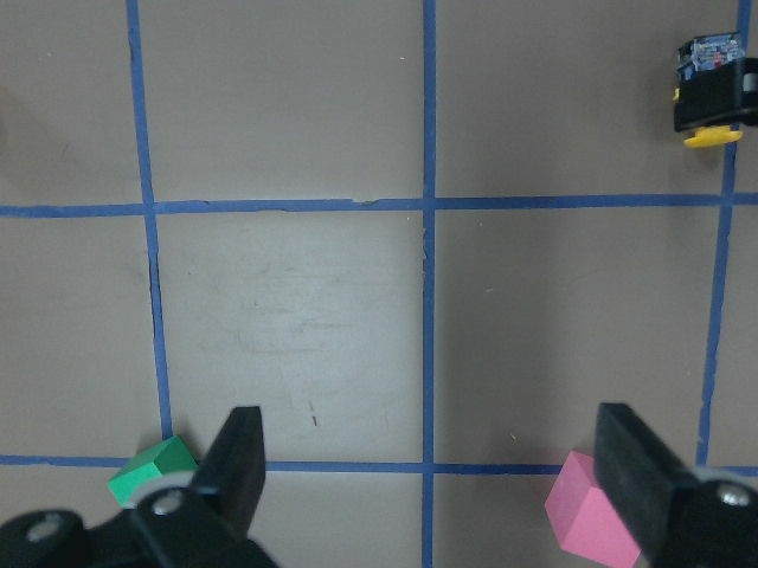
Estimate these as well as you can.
Distance from the claw tips to the green cube seen at <167, 458> is estimated at 40.5 cm.
Distance from the claw tips to the pink cube seen at <590, 531> is estimated at 35.0 cm.
